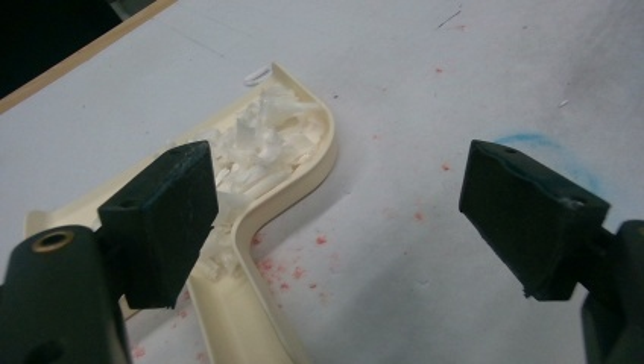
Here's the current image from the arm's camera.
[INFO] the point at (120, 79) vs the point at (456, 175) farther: The point at (120, 79)
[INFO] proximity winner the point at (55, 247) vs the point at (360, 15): The point at (55, 247)
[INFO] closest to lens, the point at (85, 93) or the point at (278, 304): The point at (278, 304)
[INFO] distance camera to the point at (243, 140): 16.7 cm
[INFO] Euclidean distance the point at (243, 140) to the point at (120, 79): 20.3 cm
